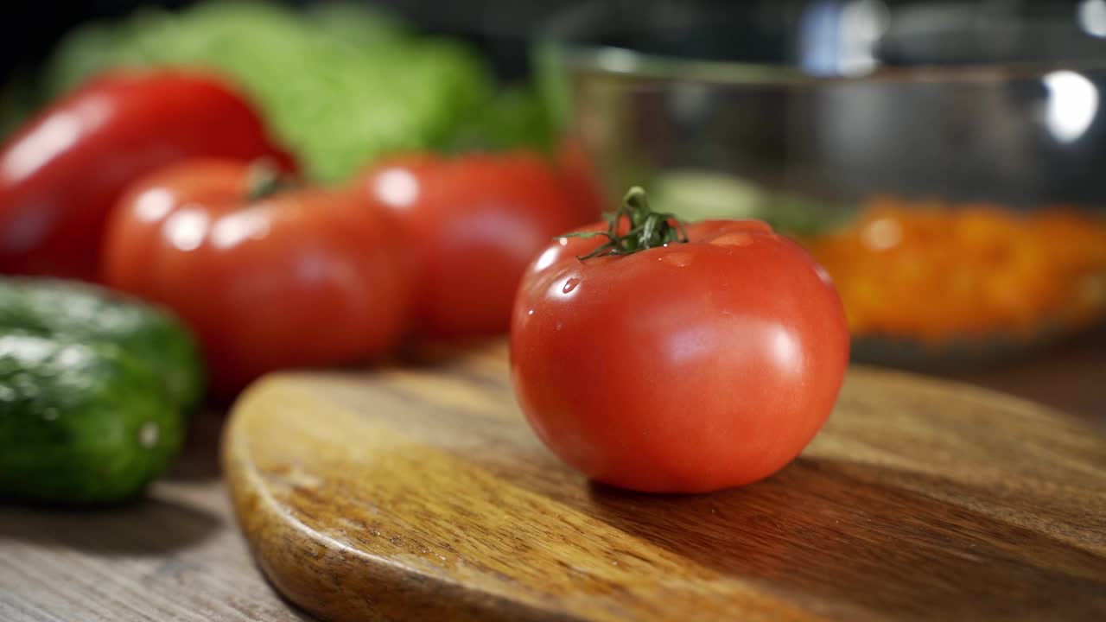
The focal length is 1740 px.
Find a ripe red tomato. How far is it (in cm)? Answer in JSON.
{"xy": [677, 355], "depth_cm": 34.8}
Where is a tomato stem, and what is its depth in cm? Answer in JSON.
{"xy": [636, 228], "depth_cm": 36.5}
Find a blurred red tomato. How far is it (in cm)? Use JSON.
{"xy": [263, 269], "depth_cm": 48.8}
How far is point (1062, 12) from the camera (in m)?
0.545
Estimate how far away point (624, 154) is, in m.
0.544
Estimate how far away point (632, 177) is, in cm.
54.6
